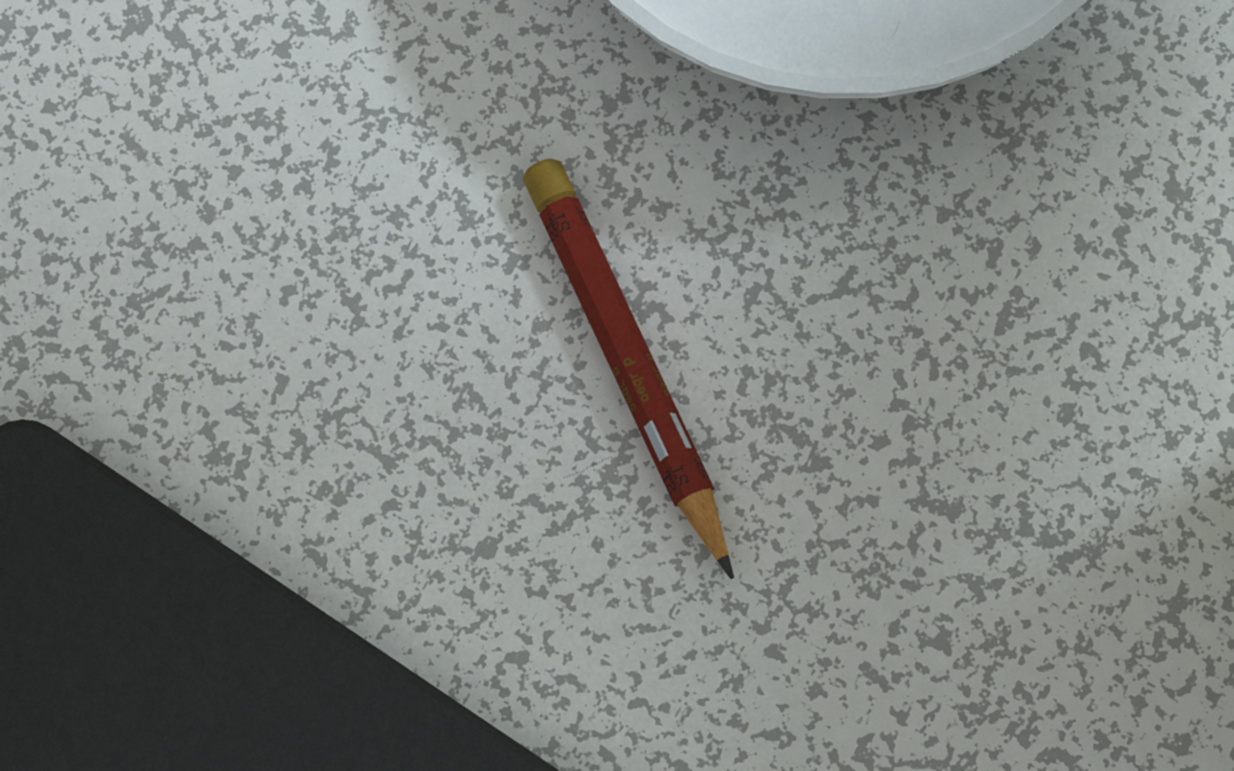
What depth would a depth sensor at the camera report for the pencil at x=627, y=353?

0.520 m

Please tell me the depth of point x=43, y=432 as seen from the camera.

0.512 m

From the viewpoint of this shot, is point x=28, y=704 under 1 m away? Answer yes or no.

yes

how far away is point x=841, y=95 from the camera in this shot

0.513 m

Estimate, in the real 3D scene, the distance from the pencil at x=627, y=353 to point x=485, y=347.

0.027 m

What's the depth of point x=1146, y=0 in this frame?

0.548 m

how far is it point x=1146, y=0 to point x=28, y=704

0.244 m

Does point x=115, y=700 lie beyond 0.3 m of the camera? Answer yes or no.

yes

